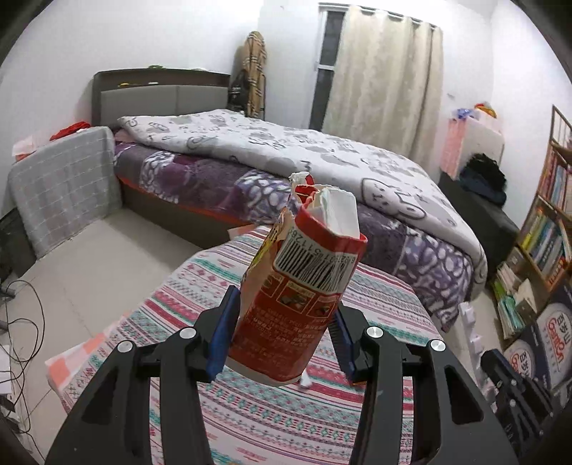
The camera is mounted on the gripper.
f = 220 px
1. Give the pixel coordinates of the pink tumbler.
I don't see any pink tumbler in this image.
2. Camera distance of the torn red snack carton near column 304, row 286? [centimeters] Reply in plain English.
The torn red snack carton near column 304, row 286 sits about 8.4 centimeters away.
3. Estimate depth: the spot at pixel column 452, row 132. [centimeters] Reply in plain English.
Its depth is about 155.4 centimeters.
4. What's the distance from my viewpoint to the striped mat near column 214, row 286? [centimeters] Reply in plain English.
It's about 41.6 centimeters away.
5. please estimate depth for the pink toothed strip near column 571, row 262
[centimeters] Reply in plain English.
I can't answer that: there isn't a pink toothed strip in the photo.
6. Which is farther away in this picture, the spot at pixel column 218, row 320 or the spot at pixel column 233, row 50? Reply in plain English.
The spot at pixel column 233, row 50, it's more distant.
